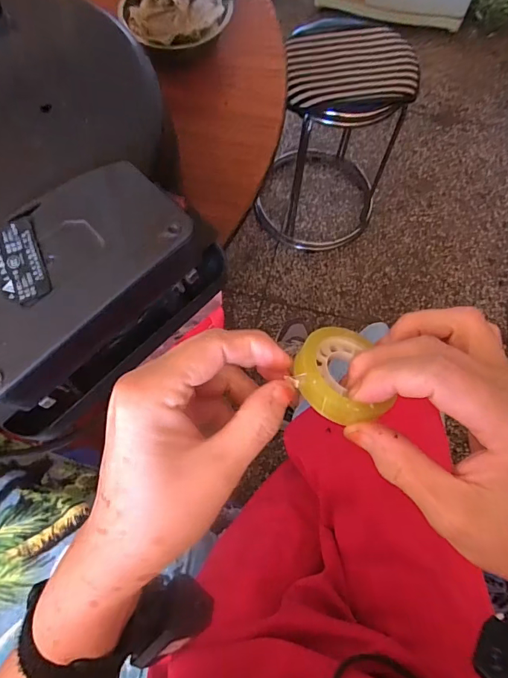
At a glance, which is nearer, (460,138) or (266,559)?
(266,559)

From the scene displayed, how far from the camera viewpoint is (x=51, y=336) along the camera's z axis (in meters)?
0.251

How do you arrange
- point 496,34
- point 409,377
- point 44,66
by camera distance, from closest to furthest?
point 409,377
point 44,66
point 496,34

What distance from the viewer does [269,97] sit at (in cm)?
47.6

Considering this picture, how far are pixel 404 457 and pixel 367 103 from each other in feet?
3.023

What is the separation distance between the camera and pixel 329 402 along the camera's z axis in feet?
0.685

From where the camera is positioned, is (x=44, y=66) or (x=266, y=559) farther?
(x=266, y=559)

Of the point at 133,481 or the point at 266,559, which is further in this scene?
the point at 266,559

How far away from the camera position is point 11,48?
339 mm

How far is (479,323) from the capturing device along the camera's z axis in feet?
0.706

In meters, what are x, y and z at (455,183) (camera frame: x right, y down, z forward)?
(0.654, -0.505, 1.382)

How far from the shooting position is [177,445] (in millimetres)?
195

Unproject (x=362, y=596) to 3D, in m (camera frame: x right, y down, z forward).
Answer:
(0.112, 0.267, 0.440)

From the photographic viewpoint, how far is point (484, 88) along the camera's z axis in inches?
58.87

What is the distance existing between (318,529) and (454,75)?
164.8cm

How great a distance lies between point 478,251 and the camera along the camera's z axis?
1.292 metres

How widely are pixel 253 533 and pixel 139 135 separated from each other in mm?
453

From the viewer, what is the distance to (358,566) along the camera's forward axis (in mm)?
451

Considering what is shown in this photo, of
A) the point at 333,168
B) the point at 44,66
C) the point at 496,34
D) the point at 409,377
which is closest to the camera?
the point at 409,377

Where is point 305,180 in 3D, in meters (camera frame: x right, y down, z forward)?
(0.165, -0.508, 1.362)

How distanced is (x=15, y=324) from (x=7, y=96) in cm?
18.7

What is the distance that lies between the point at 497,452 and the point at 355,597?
0.343 m

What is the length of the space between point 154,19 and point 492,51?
1613 mm
